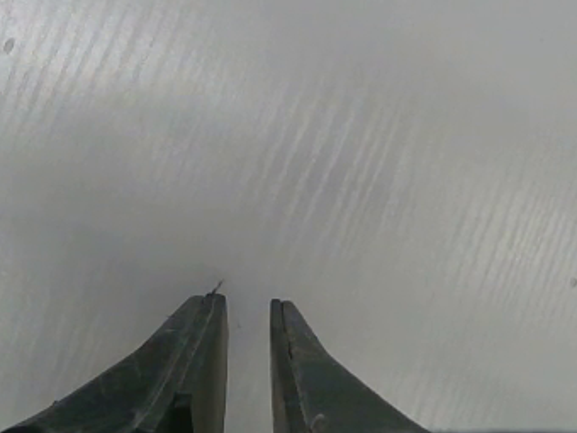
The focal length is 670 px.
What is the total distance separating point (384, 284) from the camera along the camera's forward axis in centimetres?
20.7

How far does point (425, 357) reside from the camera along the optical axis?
0.703 ft

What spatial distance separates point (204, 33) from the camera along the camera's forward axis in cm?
18.1

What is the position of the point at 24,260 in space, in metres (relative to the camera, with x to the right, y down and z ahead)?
(-0.071, 0.012, 0.175)

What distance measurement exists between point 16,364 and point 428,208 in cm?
12.9

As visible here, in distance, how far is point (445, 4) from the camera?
200 millimetres

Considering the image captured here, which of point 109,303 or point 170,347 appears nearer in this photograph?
point 170,347

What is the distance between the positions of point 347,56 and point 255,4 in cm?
3.0

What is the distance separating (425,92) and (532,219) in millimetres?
57

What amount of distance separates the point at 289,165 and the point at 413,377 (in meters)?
0.08

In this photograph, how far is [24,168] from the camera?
0.566ft

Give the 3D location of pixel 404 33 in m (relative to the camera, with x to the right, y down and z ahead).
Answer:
(0.034, -0.054, 0.198)

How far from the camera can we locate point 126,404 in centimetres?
8.3

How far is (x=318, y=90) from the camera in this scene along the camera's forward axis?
0.19m

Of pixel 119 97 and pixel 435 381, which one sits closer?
pixel 119 97

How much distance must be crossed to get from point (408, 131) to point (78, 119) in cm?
9.5

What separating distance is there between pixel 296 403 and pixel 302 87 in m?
0.12

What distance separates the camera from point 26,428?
0.07 m

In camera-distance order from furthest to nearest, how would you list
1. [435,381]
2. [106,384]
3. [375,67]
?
[435,381], [375,67], [106,384]

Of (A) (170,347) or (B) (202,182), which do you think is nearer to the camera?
(A) (170,347)

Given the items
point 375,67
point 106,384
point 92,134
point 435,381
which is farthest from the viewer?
point 435,381

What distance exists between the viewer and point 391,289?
208 mm

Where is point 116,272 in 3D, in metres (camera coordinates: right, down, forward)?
(-0.048, 0.016, 0.183)
